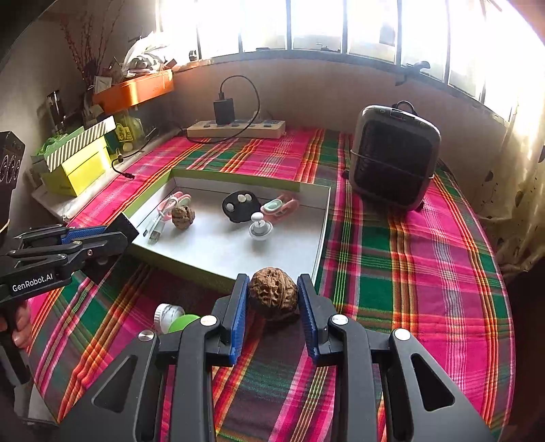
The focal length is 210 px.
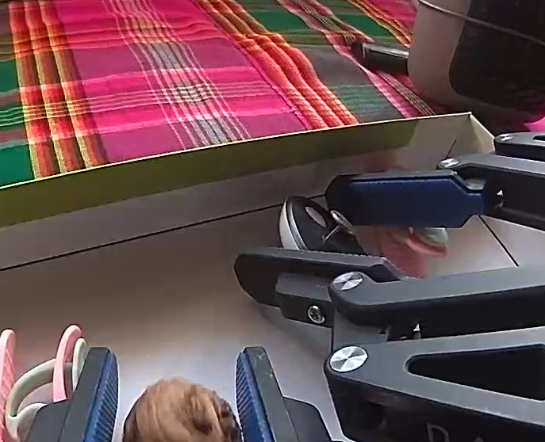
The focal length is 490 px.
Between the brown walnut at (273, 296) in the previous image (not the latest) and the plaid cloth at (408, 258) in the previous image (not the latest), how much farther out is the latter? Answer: Just about 10.0 cm.
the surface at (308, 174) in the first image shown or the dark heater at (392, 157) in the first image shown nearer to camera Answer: That's the dark heater at (392, 157) in the first image shown.
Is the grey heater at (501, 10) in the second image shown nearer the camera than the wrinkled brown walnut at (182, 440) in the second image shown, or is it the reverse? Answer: The nearer one is the wrinkled brown walnut.
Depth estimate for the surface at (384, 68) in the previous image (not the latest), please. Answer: Close to 34.1 cm.
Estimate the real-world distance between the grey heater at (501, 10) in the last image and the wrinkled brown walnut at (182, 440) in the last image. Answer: Around 25.8 cm.
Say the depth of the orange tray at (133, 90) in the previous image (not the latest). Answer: 37.2 cm or so.
